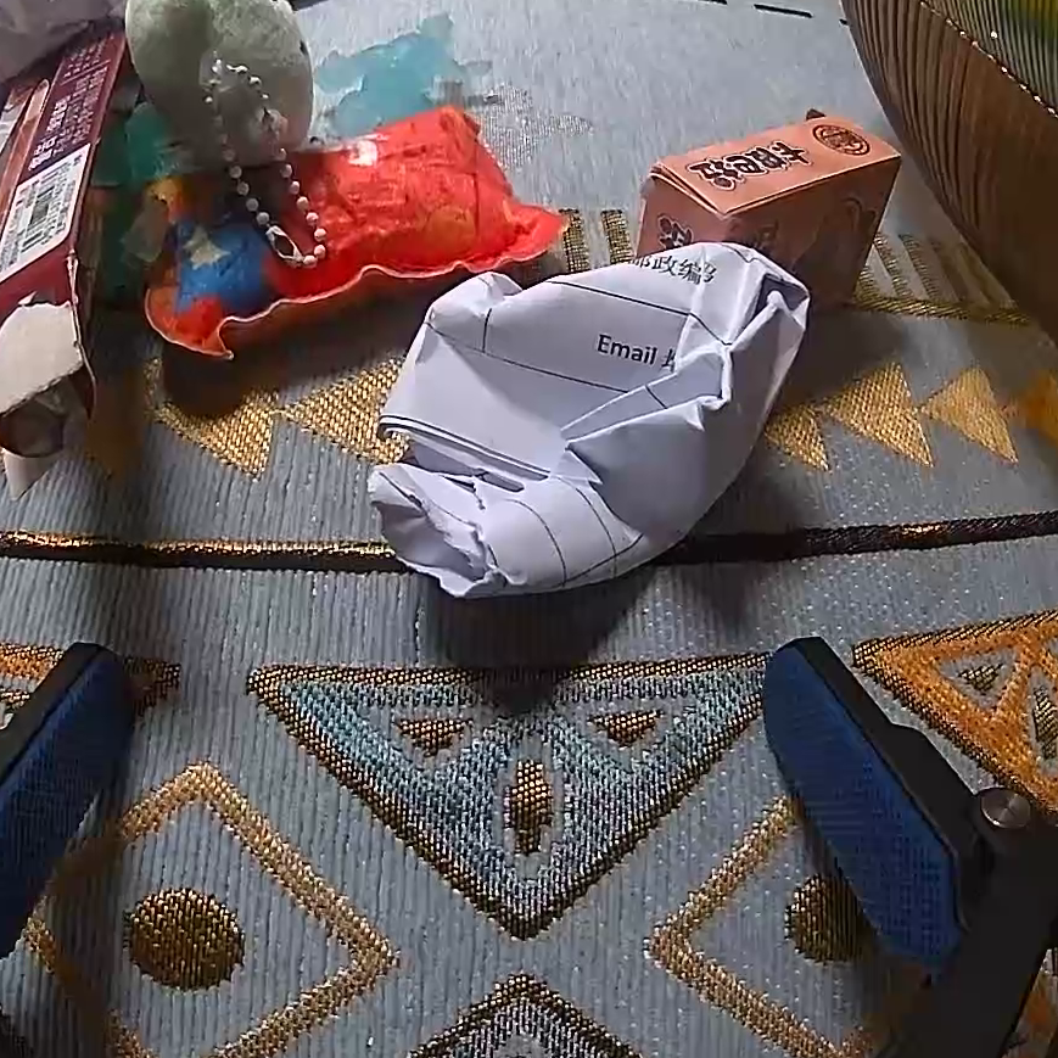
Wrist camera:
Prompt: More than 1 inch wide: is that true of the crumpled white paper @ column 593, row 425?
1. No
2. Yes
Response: 2

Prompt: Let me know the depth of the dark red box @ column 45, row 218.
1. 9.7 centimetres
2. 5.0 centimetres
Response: 1

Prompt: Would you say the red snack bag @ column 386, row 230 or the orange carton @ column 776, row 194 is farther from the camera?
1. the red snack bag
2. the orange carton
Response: 1

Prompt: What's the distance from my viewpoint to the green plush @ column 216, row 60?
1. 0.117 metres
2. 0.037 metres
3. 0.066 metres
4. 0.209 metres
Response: 1

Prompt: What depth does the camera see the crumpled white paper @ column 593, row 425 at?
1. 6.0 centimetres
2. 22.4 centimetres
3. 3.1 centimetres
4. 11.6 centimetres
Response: 4

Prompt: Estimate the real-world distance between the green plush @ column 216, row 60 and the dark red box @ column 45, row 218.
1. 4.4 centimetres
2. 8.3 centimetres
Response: 1

